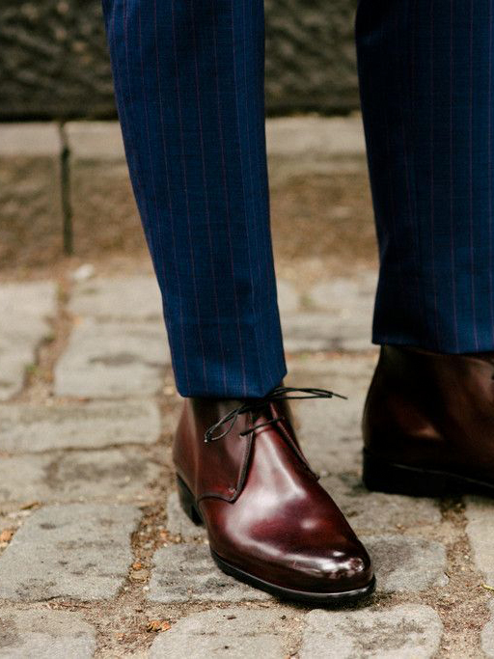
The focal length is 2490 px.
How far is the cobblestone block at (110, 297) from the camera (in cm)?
266.3
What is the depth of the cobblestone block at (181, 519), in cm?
210.4
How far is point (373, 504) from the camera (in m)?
2.12
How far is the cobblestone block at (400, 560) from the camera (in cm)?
202.6
